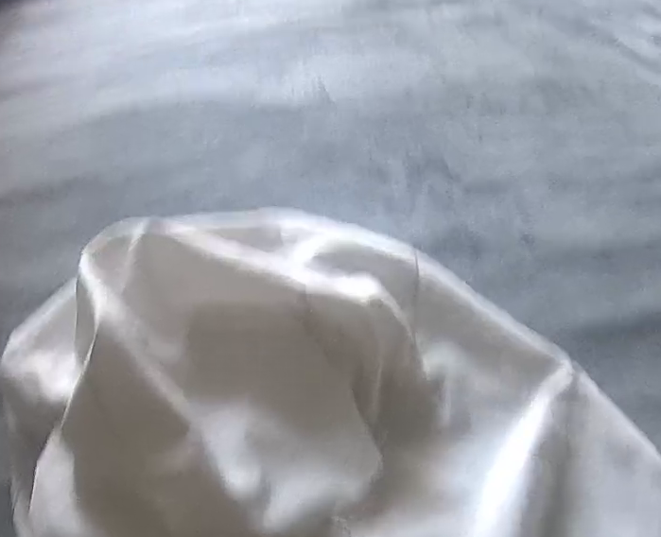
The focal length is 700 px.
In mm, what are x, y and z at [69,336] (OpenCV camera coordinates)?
(-178, 41, 455)

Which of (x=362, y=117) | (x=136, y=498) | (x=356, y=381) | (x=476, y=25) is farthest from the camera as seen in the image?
(x=476, y=25)

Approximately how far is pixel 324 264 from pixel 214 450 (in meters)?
0.18

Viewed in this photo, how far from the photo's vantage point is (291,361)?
42.9 centimetres

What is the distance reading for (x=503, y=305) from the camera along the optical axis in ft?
1.74

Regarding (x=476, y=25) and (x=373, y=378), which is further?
(x=476, y=25)

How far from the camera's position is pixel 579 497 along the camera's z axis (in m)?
0.39

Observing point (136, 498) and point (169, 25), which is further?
point (169, 25)

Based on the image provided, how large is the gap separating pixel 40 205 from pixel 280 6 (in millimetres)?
491

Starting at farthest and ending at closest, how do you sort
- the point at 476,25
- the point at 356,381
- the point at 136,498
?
1. the point at 476,25
2. the point at 356,381
3. the point at 136,498

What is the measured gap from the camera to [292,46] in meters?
0.87

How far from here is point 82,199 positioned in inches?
26.41

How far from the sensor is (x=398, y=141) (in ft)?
2.29

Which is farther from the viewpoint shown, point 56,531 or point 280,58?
point 280,58

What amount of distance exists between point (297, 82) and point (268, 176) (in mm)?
186

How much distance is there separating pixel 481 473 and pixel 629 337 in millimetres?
180

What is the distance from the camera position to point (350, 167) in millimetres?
668

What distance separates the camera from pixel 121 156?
71.9 cm

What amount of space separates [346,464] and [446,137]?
1.326ft

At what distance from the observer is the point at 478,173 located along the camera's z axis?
2.151ft

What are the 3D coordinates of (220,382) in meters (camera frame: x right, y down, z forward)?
(-0.065, 0.066, 0.406)

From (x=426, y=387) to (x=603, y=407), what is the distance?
11.8 centimetres

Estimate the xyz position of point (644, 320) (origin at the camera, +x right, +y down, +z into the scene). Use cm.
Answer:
(24.6, 3.4, 51.5)
